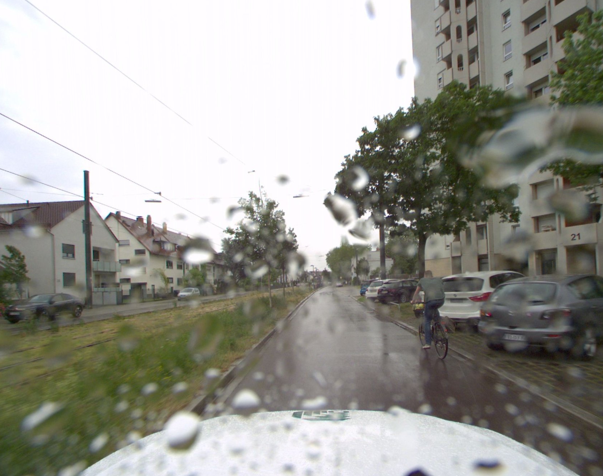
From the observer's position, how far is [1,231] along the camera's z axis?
3334 centimetres

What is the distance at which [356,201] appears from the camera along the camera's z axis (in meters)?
14.2

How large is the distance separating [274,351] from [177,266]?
55.5 meters

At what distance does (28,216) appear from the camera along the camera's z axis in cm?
3606

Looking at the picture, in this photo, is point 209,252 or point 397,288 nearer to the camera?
point 397,288

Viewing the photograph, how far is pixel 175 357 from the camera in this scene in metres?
5.52

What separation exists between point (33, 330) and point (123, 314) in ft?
18.8

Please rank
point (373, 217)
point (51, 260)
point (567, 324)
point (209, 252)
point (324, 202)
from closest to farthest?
1. point (567, 324)
2. point (324, 202)
3. point (373, 217)
4. point (51, 260)
5. point (209, 252)

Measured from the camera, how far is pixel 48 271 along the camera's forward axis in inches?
1295

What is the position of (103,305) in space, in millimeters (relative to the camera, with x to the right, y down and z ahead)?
(-18812, 6460, 33556)

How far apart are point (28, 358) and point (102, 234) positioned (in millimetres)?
36692

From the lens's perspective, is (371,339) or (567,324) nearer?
(567,324)

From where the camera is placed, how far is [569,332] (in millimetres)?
5250

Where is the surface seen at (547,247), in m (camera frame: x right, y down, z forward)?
(19.14, 0.72, 26.40)

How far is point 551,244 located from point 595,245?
2.68 meters

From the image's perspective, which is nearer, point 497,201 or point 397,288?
point 497,201

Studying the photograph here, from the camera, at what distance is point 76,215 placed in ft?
122

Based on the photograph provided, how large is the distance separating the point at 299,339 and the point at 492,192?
1001cm

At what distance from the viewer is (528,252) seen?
2904cm

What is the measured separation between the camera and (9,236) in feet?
110

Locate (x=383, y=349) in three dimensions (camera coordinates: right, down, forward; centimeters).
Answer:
(178, 238, 730)

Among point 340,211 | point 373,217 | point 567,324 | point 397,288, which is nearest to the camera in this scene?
point 567,324

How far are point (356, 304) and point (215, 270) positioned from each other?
6001 cm
